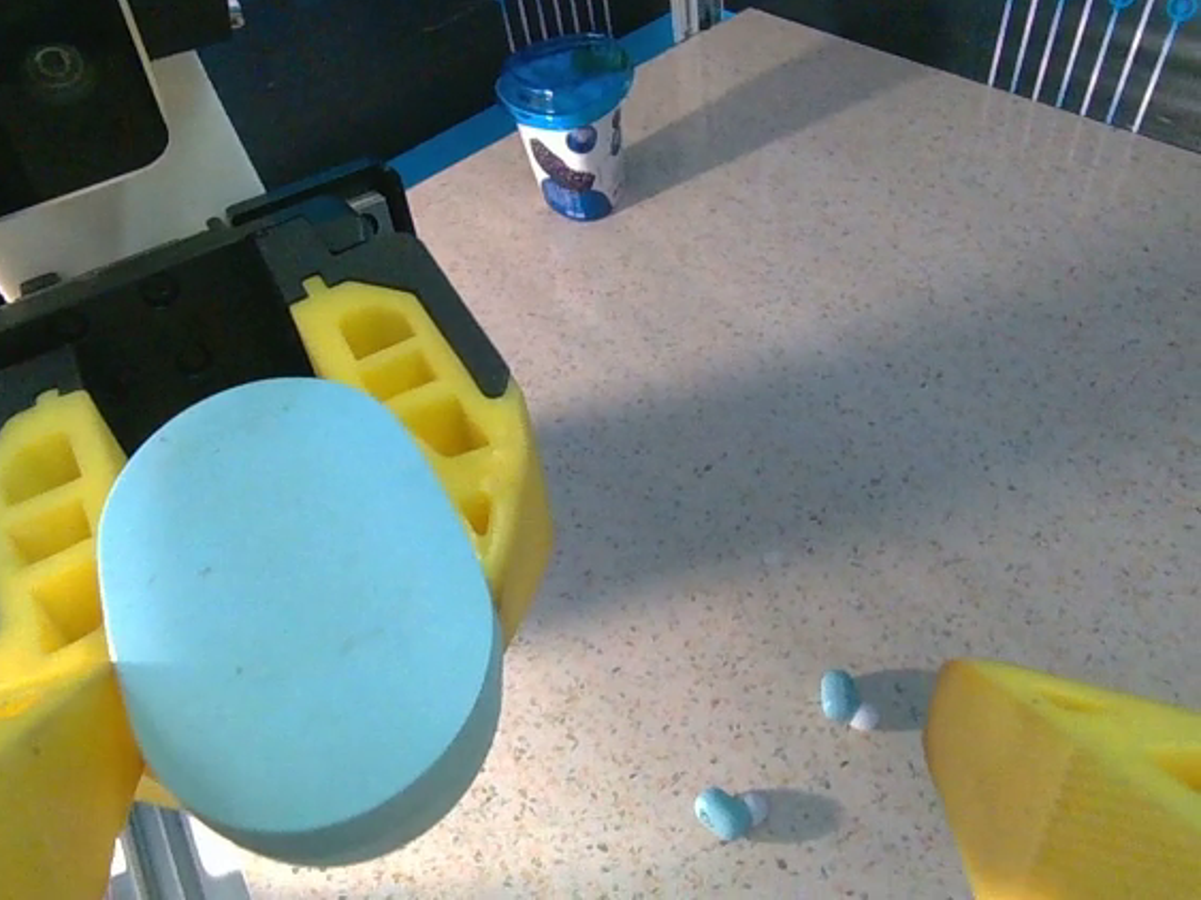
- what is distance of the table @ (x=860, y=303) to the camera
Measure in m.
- Around 0.52 meters
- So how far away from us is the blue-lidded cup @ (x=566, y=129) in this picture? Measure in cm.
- Around 56 centimeters
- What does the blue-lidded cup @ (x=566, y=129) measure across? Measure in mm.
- Around 78 millimeters
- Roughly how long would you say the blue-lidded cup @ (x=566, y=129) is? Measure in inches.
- Around 5 inches
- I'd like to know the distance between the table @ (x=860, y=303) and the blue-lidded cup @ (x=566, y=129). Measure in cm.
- Around 22 centimeters
